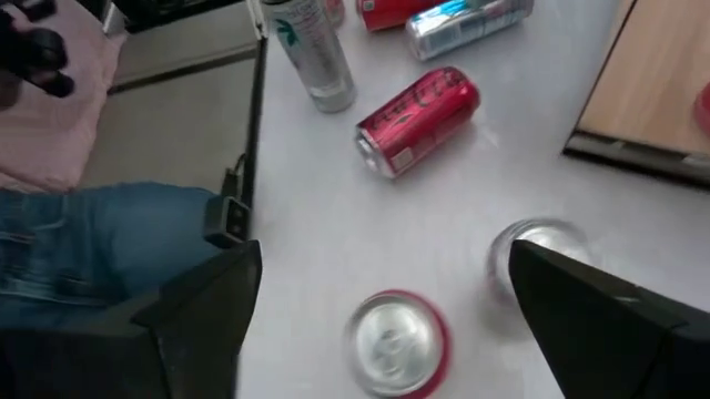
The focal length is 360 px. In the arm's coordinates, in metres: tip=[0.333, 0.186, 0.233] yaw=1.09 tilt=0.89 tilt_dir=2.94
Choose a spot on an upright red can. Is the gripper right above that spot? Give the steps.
Upright red can: at (395, 340)
Spot straight below the gripper: (436, 321)
Gap right in the picture: about -0.024 m
Gap up in the picture: about -0.010 m
Picture right, in the arm's axes = (cos(yaw), sin(yaw)) = (cos(1.09), sin(1.09)) = (0.462, 0.887)
Picture up, in the arm's axes = (-sin(yaw), cos(yaw)) = (-0.887, 0.462)
Move = gap right * picture right + gap up * picture up = -0.024 * (0.462, 0.887) + (-0.010) * (-0.887, 0.462) = (-0.002, -0.026) m
Target = tip + move = (0.333, 0.186) + (-0.002, -0.026) = (0.331, 0.160) m
Length of the move = sqrt((-0.002)^2 + (-0.026)^2) = 0.026 m
Lined up (within 0.02 m)? 0.026 >= 0.02, so no
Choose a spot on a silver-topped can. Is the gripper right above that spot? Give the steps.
Silver-topped can: at (546, 234)
Spot straight below the gripper: (436, 321)
Gap right in the picture: about 0.069 m
Gap up in the picture: about 0.047 m
Picture right, in the arm's axes = (cos(yaw), sin(yaw)) = (cos(1.09), sin(1.09)) = (0.462, 0.887)
Picture up, in the arm's axes = (-sin(yaw), cos(yaw)) = (-0.887, 0.462)
Move = gap right * picture right + gap up * picture up = 0.069 * (0.462, 0.887) + 0.047 * (-0.887, 0.462) = (-0.010, 0.083) m
Target = tip + move = (0.333, 0.186) + (-0.010, 0.083) = (0.323, 0.269) m
Length of the move = sqrt((-0.010)^2 + 0.083^2) = 0.084 m
Lined up (within 0.02 m)? 0.084 >= 0.02, so no
